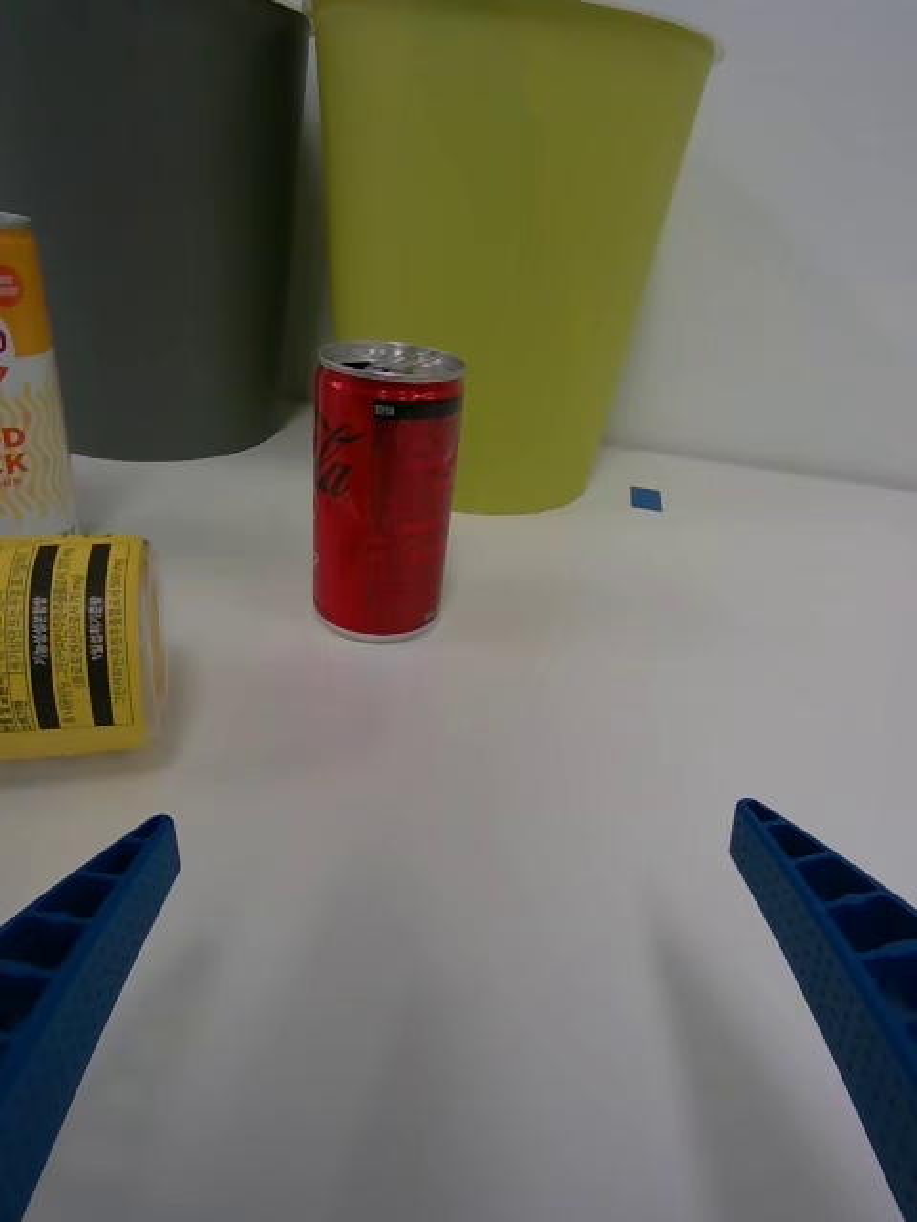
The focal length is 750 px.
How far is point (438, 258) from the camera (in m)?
0.349
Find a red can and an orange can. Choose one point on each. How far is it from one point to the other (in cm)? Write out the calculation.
Red can: at (386, 493), depth ~ 26.1 cm
Orange can: at (29, 382), depth ~ 27.8 cm
Gap in the image plane ~ 14.3 cm
Depth gap = 27.8 - 26.1 = 1.7 cm
Straight-line distance = sqrt(gap in the image plane**2 + depth gap**2) = sqrt(14.3**2 + 1.7**2) = 14.4 cm
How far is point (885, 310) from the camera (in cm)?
49.4
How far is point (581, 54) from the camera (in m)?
0.300
